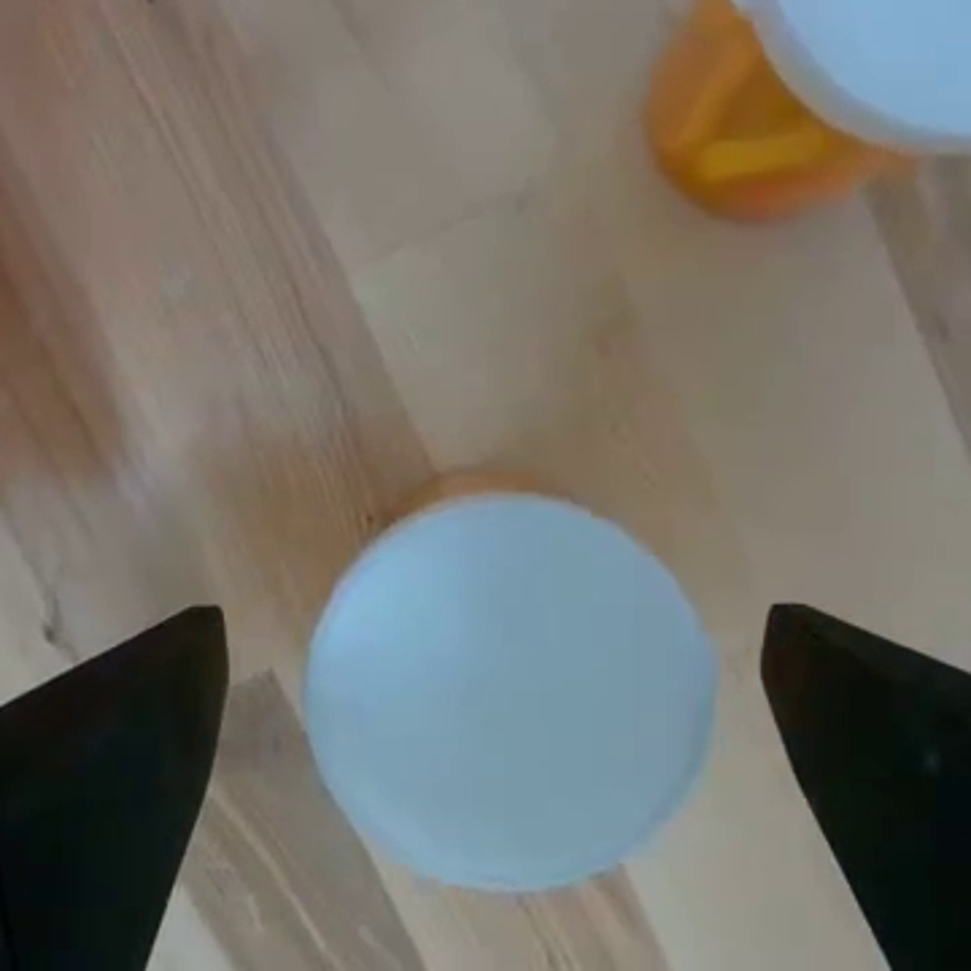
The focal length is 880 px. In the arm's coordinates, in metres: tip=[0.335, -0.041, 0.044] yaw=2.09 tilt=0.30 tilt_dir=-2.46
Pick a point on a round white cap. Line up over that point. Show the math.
Round white cap: at (511, 683)
Going straight down, the gripper lands at: (505, 646)
Offset right in the image ≈ 0.000 m
Offset up in the image ≈ -0.001 m
Image right, in the arm's axes = (cos(yaw), sin(yaw)) = (cos(2.09), sin(2.09)) = (-0.496, 0.868)
Image up, in the arm's axes = (-sin(yaw), cos(yaw)) = (-0.868, -0.496)
Move = offset right × image right + offset up × image up = 0.000 × (-0.496, 0.868) + (-0.001) × (-0.868, -0.496) = (0.001, 0.000) m
Target = tip + move = (0.335, -0.041) + (0.001, 0.000) = (0.336, -0.041) m
Distance to move = √(0.001² + 0.000²) = 0.001 m
Lined up before moving (within 0.02 m)? 0.001 < 0.02, so yes
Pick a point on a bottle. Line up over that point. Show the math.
Bottle: at (810, 90)
Going straight down, the gripper lands at: (505, 646)
Offset right in the image ≈ 0.031 m
Offset up in the image ≈ 0.062 m
Image right, in the arm's axes = (cos(yaw), sin(yaw)) = (cos(2.09), sin(2.09)) = (-0.496, 0.868)
Image up, in the arm's axes = (-sin(yaw), cos(yaw)) = (-0.868, -0.496)
Move = offset right × image right + offset up × image up = 0.031 × (-0.496, 0.868) + 0.062 × (-0.868, -0.496) = (-0.069, -0.004) m
Target = tip + move = (0.335, -0.041) + (-0.069, -0.004) = (0.266, -0.045) m
Distance to move = √((-0.069)² + (-0.004)²) = 0.069 m
Lined up before moving (within 0.02 m)? 0.069 ≥ 0.02, so no
